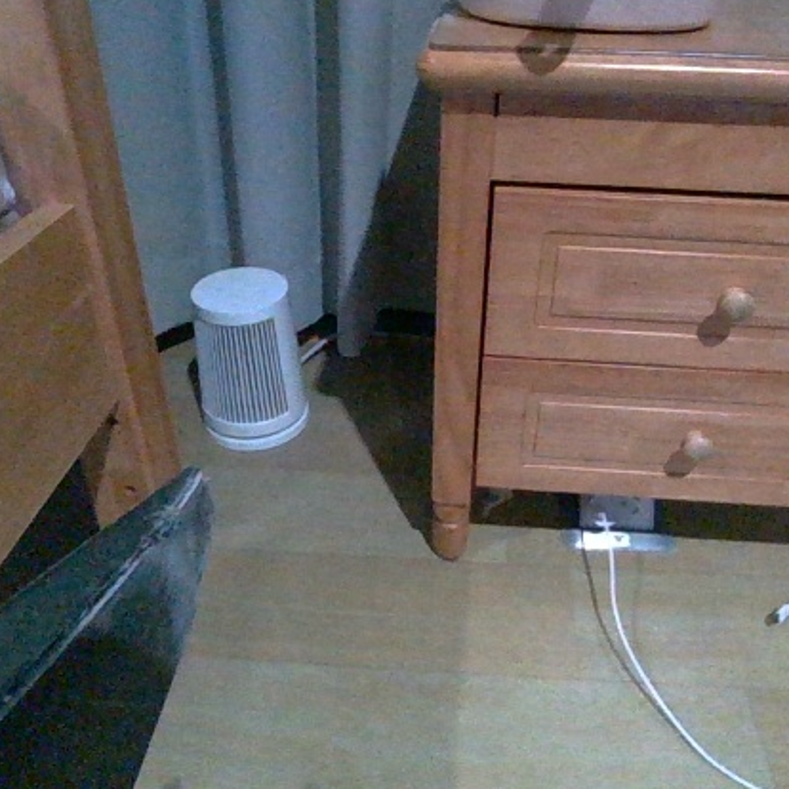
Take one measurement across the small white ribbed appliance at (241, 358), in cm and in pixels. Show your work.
Physical size ≈ 11.8 cm
Endpoints: (197, 366), (297, 350)
Size in the image = √((297 − 197)² + (366 − 350)²) = 101 px
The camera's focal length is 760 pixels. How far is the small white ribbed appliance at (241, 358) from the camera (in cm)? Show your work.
Distance from the camera = focal length × physical size / size in the image = 760 × 11.8 / 101 = 88.8 cm
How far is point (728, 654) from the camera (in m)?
0.67
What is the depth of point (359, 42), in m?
0.81
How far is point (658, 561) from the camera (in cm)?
75.2
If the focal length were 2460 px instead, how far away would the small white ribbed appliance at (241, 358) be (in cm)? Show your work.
Distance from the camera = focal length × physical size / size in the image = 2460 × 11.8 / 101 = 287.4 cm
